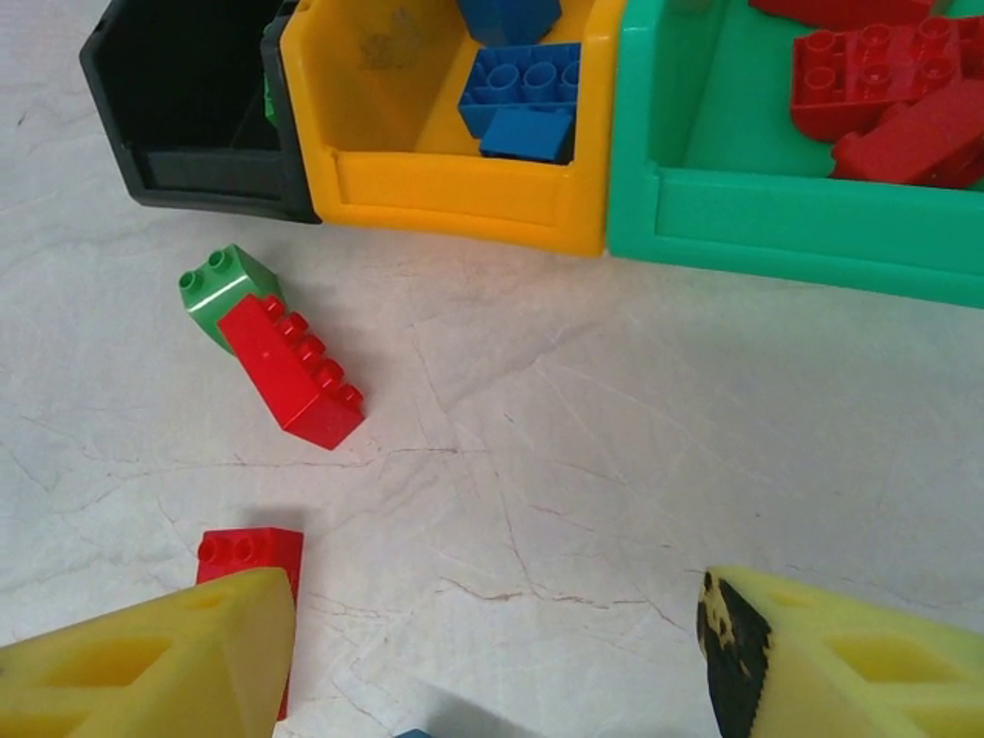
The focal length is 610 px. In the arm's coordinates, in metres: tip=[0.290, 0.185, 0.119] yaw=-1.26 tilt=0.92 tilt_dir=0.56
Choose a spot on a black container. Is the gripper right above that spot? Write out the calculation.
Black container: at (176, 68)
Where the gripper would land: (603, 620)
Offset right in the picture ≈ -0.181 m
Offset up in the picture ≈ 0.256 m
Picture right, in the arm's axes = (cos(yaw), sin(yaw)) = (cos(-1.26), sin(-1.26)) = (0.306, -0.952)
Picture up, in the arm's axes = (-sin(yaw), cos(yaw)) = (0.952, 0.306)
Move = offset right × picture right + offset up × picture up = -0.181 × (0.306, -0.952) + 0.256 × (0.952, 0.306) = (0.188, 0.251) m
Goal = tip + move = (0.290, 0.185) + (0.188, 0.251) = (0.478, 0.436) m
Distance to move = √(0.188² + 0.251²) = 0.314 m
Lined up (within 0.02 m)? 0.314 ≥ 0.02, so no
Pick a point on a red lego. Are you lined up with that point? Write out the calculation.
Red lego: at (302, 388)
Where the gripper would land: (603, 620)
Offset right in the picture ≈ -0.096 m
Offset up in the picture ≈ 0.078 m
Picture right, in the arm's axes = (cos(yaw), sin(yaw)) = (cos(-1.26), sin(-1.26)) = (0.306, -0.952)
Picture up, in the arm's axes = (-sin(yaw), cos(yaw)) = (0.952, 0.306)
Move = offset right × picture right + offset up × picture up = -0.096 × (0.306, -0.952) + 0.078 × (0.952, 0.306) = (0.045, 0.115) m
Goal = tip + move = (0.290, 0.185) + (0.045, 0.115) = (0.335, 0.300) m
Distance to move = √(0.045² + 0.115²) = 0.123 m
Lined up (within 0.02 m)? 0.123 ≥ 0.02, so no
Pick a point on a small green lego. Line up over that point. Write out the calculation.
Small green lego: at (231, 275)
Where the gripper would land: (603, 620)
Offset right in the picture ≈ -0.140 m
Offset up in the picture ≈ 0.136 m
Picture right, in the arm's axes = (cos(yaw), sin(yaw)) = (cos(-1.26), sin(-1.26)) = (0.306, -0.952)
Picture up, in the arm's axes = (-sin(yaw), cos(yaw)) = (0.952, 0.306)
Move = offset right × picture right + offset up × picture up = -0.140 × (0.306, -0.952) + 0.136 × (0.952, 0.306) = (0.087, 0.175) m
Goal = tip + move = (0.290, 0.185) + (0.087, 0.175) = (0.377, 0.360) m
Distance to move = √(0.087² + 0.175²) = 0.195 m
Lined up already (within 0.02 m)? 0.195 ≥ 0.02, so no
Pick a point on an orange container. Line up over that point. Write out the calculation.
Orange container: at (377, 68)
Where the gripper would land: (603, 620)
Offset right in the picture ≈ -0.066 m
Offset up in the picture ≈ 0.208 m
Picture right, in the arm's axes = (cos(yaw), sin(yaw)) = (cos(-1.26), sin(-1.26)) = (0.306, -0.952)
Picture up, in the arm's axes = (-sin(yaw), cos(yaw)) = (0.952, 0.306)
Move = offset right × picture right + offset up × picture up = -0.066 × (0.306, -0.952) + 0.208 × (0.952, 0.306) = (0.178, 0.126) m
Goal = tip + move = (0.290, 0.185) + (0.178, 0.126) = (0.468, 0.311) m
Distance to move = √(0.178² + 0.126²) = 0.218 m
Lined up already (within 0.02 m)? 0.218 ≥ 0.02, so no
